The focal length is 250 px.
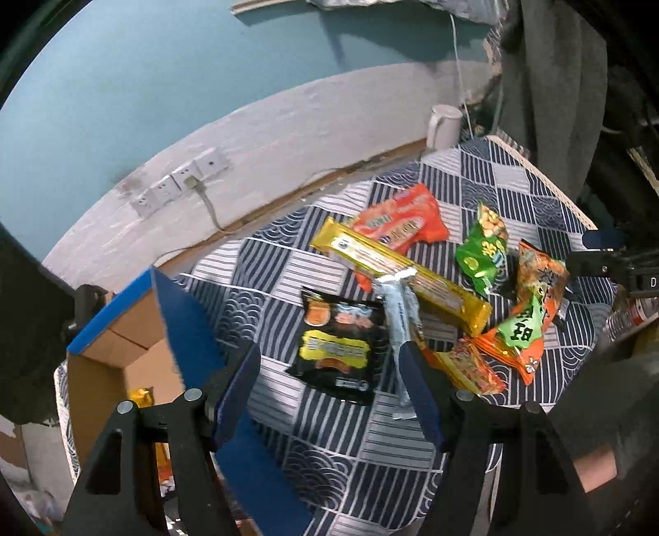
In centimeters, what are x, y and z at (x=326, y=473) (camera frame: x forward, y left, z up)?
(19.4, 0.1, -19.0)

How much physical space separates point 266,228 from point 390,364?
242mm

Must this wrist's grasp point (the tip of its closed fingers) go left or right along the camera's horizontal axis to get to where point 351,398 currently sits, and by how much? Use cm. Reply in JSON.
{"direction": "right", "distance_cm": 2.4}

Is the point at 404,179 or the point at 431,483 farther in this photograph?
the point at 404,179

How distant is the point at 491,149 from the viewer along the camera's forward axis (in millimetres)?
392

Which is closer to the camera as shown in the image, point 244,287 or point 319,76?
point 244,287

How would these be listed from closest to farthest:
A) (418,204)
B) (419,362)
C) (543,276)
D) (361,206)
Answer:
(419,362) < (543,276) < (418,204) < (361,206)

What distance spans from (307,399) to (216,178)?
0.736 metres

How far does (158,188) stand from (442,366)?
0.839m

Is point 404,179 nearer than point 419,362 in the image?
No

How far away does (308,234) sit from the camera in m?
0.337

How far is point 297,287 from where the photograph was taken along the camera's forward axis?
0.305m

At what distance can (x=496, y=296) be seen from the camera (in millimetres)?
276

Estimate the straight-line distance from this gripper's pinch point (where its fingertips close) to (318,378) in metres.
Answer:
0.108

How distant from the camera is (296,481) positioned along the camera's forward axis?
198 millimetres

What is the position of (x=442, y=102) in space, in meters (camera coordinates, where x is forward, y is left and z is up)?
(0.817, -0.496, 0.758)

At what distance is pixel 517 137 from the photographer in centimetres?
37.9

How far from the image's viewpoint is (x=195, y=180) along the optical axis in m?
0.677

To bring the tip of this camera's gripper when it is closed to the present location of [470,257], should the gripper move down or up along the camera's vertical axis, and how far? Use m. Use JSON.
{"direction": "up", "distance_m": 0.060}

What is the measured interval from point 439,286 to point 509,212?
238mm

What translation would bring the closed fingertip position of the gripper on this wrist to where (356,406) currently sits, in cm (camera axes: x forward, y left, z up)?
(9.7, -2.9, -9.2)

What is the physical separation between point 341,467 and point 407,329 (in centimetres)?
15.0

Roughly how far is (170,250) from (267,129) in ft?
1.852

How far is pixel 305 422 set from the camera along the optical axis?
222 millimetres

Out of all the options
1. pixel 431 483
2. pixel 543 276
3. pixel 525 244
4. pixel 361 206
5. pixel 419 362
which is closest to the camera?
pixel 419 362

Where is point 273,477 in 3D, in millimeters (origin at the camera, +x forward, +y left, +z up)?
(179, 51, -187)

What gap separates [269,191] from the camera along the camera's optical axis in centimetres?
85.7
